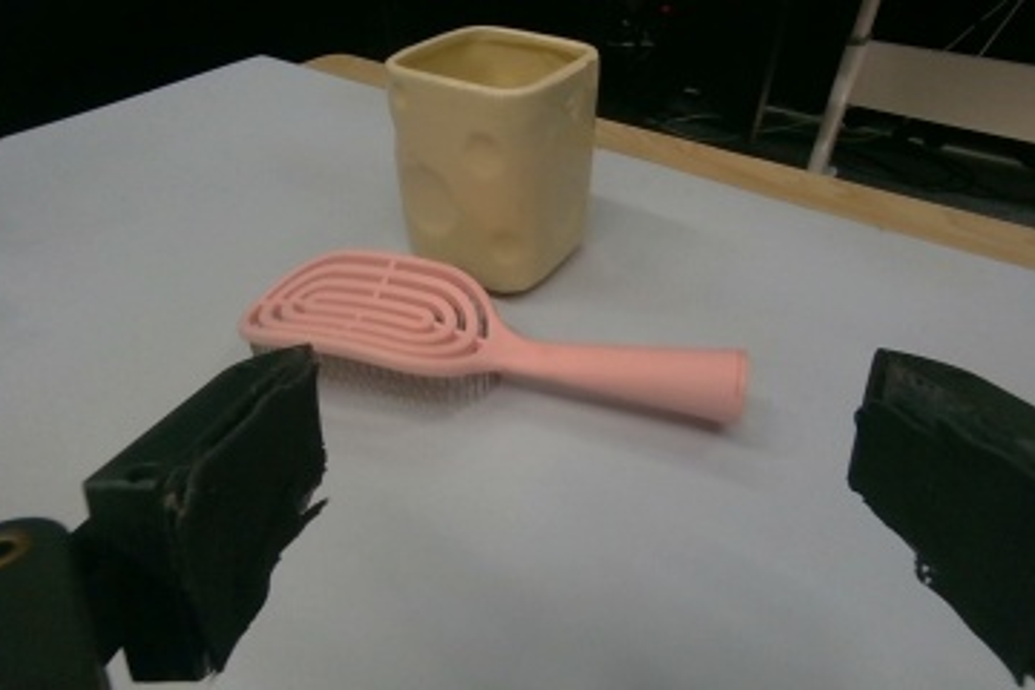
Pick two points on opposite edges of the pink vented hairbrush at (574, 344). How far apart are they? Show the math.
True size ≈ 21.3 cm
Opposite edges: (272, 290), (745, 375)
Apparent size = √((745 − 272)² + (375 − 290)²) = 481 px
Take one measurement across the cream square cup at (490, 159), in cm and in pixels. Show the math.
True size ≈ 9.7 cm
Opposite edges: (398, 159), (590, 159)
Apparent size = 590 − 398 = 192 px
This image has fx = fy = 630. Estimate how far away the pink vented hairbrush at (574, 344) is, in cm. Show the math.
Distance from the camera = focal length × true size ÷ apparent size = 630 × 21.3 ÷ 481 = 27.9 cm
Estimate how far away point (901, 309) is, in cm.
32.6
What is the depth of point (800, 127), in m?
1.960
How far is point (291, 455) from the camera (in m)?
0.081
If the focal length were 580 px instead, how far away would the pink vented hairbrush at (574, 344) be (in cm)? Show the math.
Distance from the camera = focal length × true size ÷ apparent size = 580 × 21.3 ÷ 481 = 25.7 cm
